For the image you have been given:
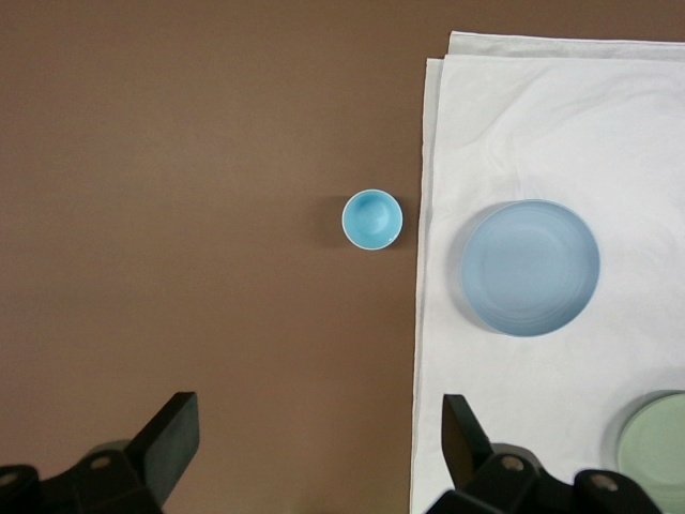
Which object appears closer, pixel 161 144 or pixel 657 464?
pixel 161 144

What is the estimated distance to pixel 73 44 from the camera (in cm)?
58.5

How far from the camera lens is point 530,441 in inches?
25.42

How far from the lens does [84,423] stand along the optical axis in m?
0.671

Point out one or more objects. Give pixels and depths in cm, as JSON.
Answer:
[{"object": "cup", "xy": [371, 218], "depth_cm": 59.4}]

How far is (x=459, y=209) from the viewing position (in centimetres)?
59.7

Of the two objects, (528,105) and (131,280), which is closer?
(528,105)

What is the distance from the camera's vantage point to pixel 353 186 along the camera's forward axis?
60.2cm

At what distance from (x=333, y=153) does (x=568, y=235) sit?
35.6 cm

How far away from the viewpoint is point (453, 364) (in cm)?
63.2

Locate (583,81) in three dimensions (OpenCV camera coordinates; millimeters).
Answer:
(328, -248, 566)

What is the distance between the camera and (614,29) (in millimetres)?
556

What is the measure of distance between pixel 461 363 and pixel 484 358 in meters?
0.035

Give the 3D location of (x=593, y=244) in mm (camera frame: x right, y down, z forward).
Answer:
(351, -24, 585)

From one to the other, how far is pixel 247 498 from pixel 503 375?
0.460 m

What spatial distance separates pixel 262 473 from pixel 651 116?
789mm

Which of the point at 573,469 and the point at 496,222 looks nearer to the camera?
the point at 496,222

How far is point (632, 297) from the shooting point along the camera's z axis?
608 mm
